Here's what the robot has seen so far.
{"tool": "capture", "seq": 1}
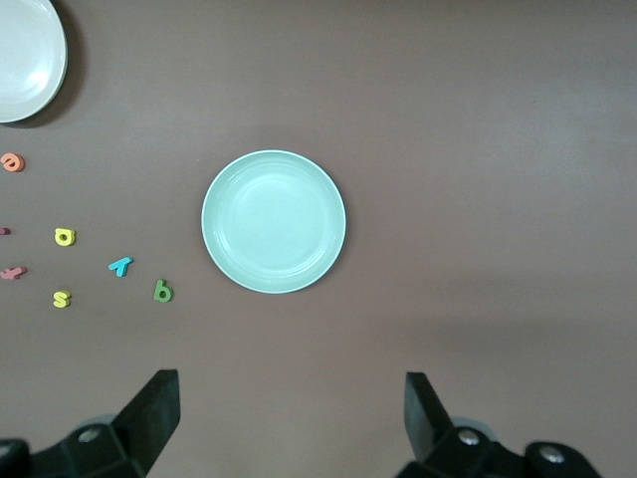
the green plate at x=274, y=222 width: 20.1 cm
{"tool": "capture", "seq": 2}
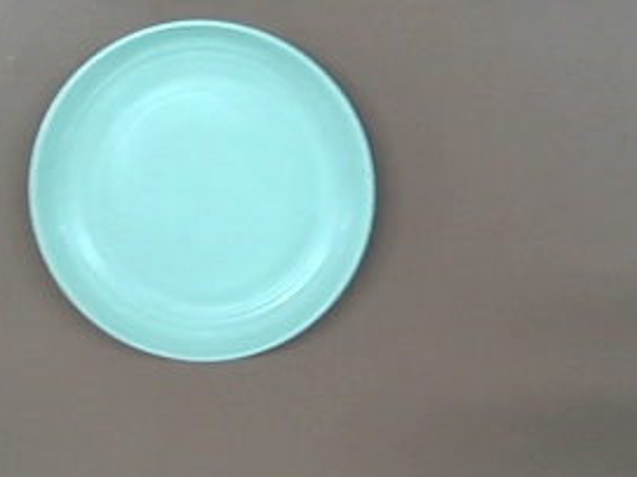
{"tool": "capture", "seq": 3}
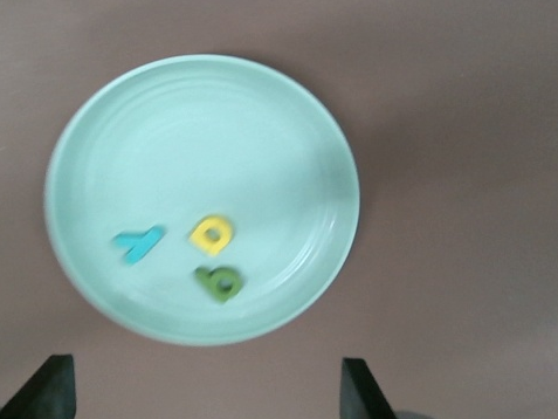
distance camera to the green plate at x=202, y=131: 29.1 cm
